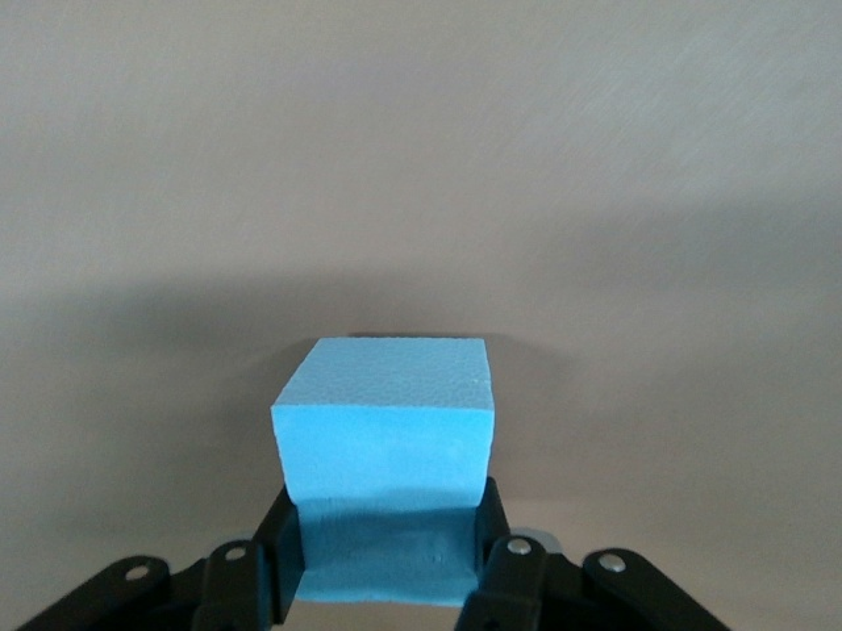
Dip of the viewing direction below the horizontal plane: 78 degrees
